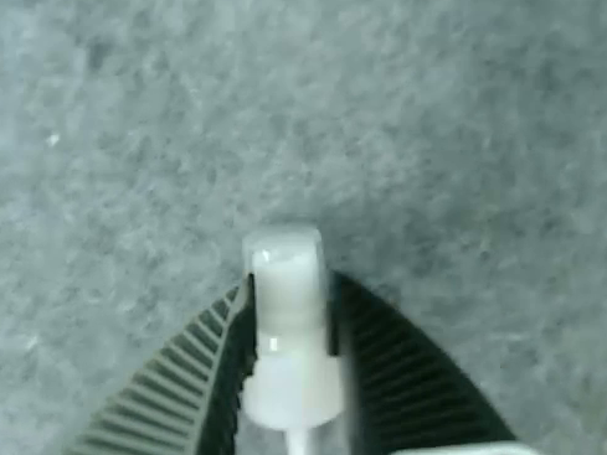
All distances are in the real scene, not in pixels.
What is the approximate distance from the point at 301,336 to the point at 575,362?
7.0 centimetres

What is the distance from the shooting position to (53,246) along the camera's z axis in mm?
125

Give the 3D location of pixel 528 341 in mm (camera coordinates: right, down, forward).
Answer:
(55, 28, 135)

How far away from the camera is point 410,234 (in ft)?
0.411

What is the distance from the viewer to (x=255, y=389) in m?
0.125

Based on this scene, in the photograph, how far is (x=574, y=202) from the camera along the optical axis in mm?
123

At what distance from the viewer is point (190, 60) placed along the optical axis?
0.112 metres

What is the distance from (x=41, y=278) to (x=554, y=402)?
127 mm

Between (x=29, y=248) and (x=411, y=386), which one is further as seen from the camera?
(x=29, y=248)

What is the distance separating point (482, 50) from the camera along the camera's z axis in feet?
0.366

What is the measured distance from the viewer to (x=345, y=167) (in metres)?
0.120

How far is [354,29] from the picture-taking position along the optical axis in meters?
0.110

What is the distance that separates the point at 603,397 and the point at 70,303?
133 mm

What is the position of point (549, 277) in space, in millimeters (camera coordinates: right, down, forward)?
(57, 12, 129)

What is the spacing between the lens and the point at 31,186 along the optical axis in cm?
12.0

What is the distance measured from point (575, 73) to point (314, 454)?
0.108 m

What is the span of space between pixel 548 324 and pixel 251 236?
7.4cm

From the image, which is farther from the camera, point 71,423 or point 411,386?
point 71,423

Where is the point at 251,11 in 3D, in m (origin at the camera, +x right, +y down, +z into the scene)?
(-0.010, -0.042, 0.109)

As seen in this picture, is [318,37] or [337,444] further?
[337,444]
